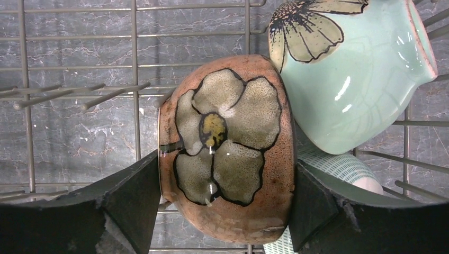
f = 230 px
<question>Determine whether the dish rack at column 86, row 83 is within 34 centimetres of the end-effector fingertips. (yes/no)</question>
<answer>yes</answer>
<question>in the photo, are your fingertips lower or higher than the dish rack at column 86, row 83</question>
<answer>In the photo, the fingertips appear lower than the dish rack at column 86, row 83.</answer>
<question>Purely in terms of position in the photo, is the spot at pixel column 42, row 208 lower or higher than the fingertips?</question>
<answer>The spot at pixel column 42, row 208 is lower in the photo.</answer>
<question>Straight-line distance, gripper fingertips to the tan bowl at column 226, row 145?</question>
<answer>Around 4.3 centimetres, I'd say.</answer>
